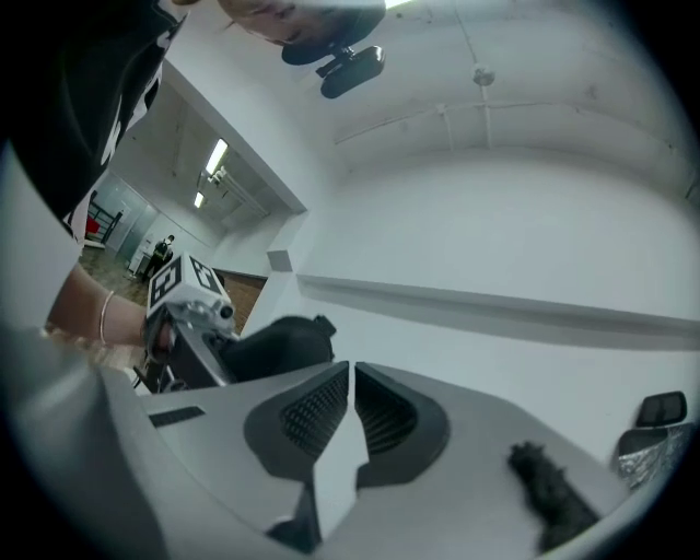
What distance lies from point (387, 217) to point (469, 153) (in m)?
1.153

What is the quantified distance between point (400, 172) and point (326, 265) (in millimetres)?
1240

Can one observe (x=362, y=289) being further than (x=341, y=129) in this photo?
No

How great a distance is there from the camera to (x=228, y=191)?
308.1cm

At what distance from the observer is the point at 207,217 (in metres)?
4.272

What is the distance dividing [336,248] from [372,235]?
32.2 cm

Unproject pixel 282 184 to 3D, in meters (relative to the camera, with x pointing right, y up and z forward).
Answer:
(-0.651, 0.888, 1.361)

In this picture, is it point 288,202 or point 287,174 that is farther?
point 288,202

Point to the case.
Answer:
(280, 343)

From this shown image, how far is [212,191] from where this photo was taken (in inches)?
125.17

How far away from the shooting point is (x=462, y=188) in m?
1.042

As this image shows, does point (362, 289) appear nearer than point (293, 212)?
Yes

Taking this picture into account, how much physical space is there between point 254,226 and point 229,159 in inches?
58.87

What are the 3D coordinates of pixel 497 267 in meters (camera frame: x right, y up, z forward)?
(0.757, 0.060, 0.701)

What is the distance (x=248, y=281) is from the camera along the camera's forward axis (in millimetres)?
2340

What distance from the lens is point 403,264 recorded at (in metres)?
0.984

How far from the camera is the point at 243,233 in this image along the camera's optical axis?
3.521 m

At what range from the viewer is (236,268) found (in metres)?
2.607
